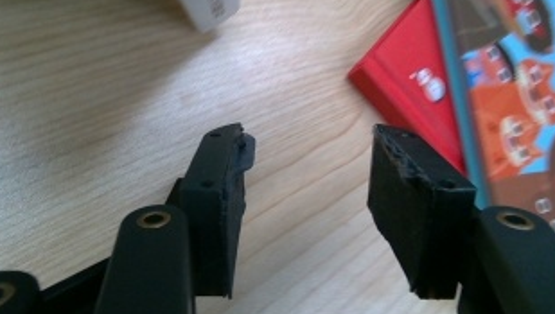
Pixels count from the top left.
[request] Seen from the camera, which is farther off, the red book at <414, 85> or pixel <232, 207>?
[reply] red book at <414, 85>
[request] In this picture, how far from the camera is pixel <79, 230> in millimeters? Digits only.
[reply] 98
[request] So is pixel <11, 234> further from the camera than 46 mm, would you say?
[reply] yep
